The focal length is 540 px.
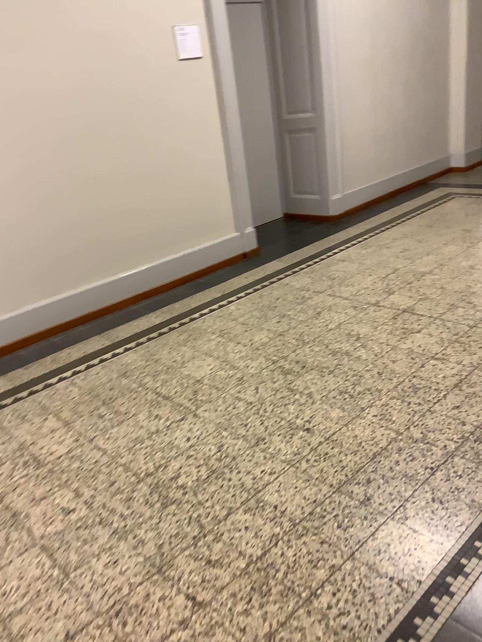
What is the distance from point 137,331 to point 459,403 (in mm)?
1903

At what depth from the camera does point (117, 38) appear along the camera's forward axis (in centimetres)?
342

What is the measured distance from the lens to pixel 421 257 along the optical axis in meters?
3.91

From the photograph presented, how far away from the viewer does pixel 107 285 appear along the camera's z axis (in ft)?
12.2

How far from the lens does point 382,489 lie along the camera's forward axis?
6.00ft

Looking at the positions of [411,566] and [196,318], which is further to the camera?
[196,318]

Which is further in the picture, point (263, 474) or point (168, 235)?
point (168, 235)

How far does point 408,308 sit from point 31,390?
6.97 feet

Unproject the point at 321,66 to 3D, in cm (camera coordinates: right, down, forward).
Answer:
(71, -224, 474)

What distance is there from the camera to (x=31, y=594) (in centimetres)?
162

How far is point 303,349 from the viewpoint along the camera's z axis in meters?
2.85

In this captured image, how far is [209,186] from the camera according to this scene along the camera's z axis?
13.8 ft

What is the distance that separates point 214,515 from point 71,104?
2650 millimetres

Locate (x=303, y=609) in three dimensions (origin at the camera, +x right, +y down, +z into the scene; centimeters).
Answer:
(17, 77, 145)

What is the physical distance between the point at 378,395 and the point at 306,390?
0.32 m

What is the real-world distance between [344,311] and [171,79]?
79.9 inches

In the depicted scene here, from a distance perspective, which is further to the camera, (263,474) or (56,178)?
(56,178)

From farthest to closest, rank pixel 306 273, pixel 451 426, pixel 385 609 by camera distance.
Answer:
pixel 306 273 → pixel 451 426 → pixel 385 609

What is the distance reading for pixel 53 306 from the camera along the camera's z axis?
3.47m

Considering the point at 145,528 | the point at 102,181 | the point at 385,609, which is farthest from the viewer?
the point at 102,181

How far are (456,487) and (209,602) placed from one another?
0.88 metres

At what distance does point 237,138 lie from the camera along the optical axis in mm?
4268

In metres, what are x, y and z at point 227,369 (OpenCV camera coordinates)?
(-0.07, 0.25, 2.76)
